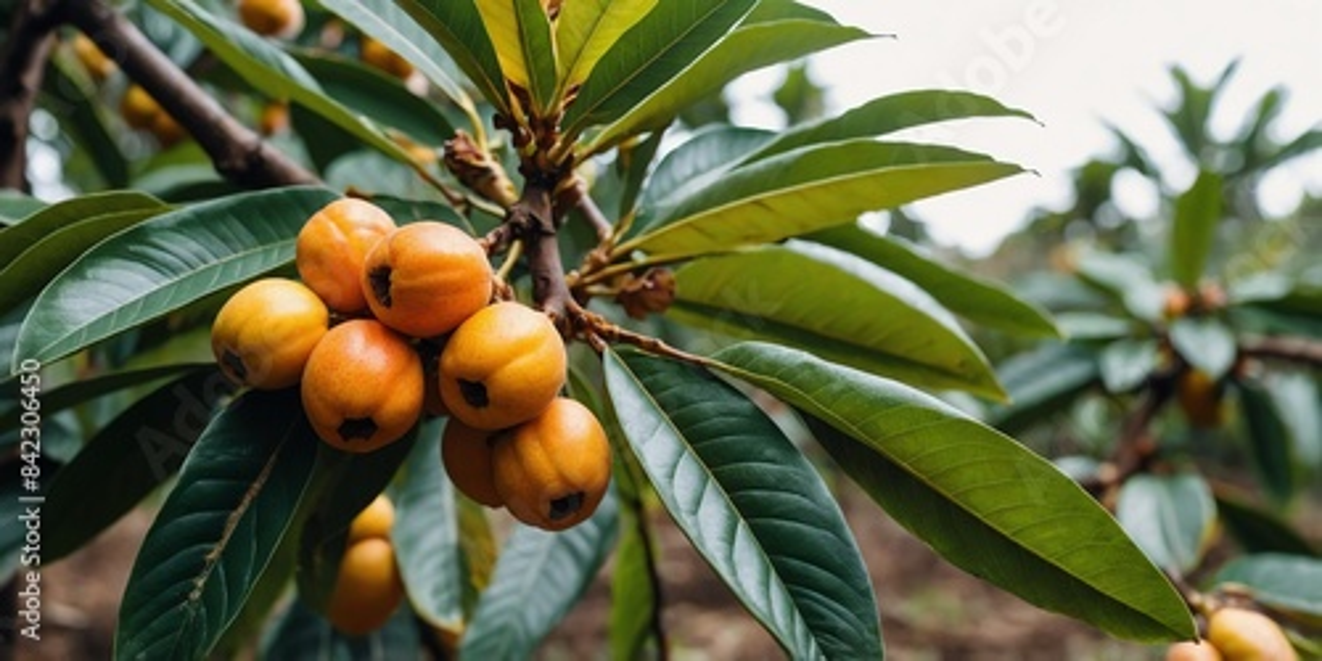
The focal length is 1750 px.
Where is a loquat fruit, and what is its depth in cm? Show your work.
Location: (363, 387)
Endpoints: (355, 450), (371, 321)
Span in the image = sqrt((371 - 355)^2 + (450 - 321)^2) = 130 px
Actual span ≈ 4.0 cm
Distance from the camera = focal length * actual span / span in the image = 1750 * 4.0 / 130 = 53.8 cm
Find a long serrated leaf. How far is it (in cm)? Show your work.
Location: (974, 493)
Endpoints: (741, 345), (1191, 635)
Span in the image = sqrt((1191 - 741)^2 + (635 - 345)^2) = 535 px
Actual span ≈ 16.7 cm
Distance from the camera = focal length * actual span / span in the image = 1750 * 16.7 / 535 = 54.6 cm
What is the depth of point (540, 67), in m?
0.597
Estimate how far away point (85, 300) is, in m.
0.543
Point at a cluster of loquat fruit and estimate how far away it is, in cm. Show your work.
Location: (419, 358)
Endpoints: (265, 278), (609, 479)
Span in the image = sqrt((609 - 265)^2 + (479 - 278)^2) = 398 px
Actual span ≈ 12.2 cm
Distance from the camera = focal length * actual span / span in the image = 1750 * 12.2 / 398 = 53.6 cm
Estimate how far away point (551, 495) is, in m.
0.535
